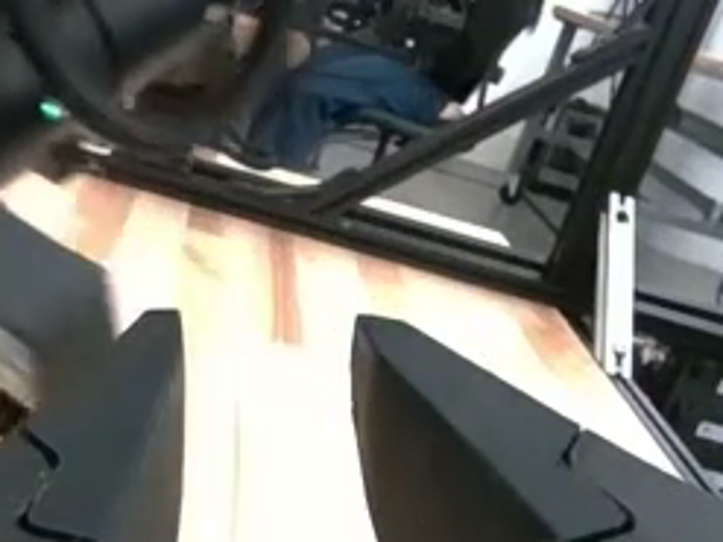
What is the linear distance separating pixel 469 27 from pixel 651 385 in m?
1.659

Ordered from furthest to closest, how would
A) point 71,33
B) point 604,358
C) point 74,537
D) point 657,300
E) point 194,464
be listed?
point 657,300 → point 604,358 → point 194,464 → point 71,33 → point 74,537

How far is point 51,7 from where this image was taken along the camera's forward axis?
0.191m

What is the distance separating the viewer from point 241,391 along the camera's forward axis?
1.672ft

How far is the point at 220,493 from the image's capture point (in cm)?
42.1

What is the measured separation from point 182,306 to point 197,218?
168 millimetres

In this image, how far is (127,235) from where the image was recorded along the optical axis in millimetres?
645

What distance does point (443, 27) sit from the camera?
235.1cm

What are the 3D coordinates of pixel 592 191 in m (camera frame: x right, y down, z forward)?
(0.180, -0.065, 0.803)

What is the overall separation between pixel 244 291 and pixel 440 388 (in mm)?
549

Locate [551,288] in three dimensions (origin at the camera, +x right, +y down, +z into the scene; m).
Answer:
(0.150, 0.013, 0.824)

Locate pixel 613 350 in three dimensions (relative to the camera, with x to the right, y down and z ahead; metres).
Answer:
(0.178, 0.056, 0.744)

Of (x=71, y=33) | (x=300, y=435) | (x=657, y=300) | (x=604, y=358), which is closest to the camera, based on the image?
(x=71, y=33)

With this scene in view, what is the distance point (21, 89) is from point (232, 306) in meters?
0.424

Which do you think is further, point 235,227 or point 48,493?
point 235,227

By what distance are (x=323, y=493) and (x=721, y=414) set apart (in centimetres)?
52.2

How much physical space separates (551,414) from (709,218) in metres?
4.010

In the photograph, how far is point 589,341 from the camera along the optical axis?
0.776 metres

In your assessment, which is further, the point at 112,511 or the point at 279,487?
the point at 279,487

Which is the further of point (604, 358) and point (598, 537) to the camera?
point (604, 358)

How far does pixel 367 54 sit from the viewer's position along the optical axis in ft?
7.308

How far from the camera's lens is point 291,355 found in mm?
568

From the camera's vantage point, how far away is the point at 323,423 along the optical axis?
1.671 ft
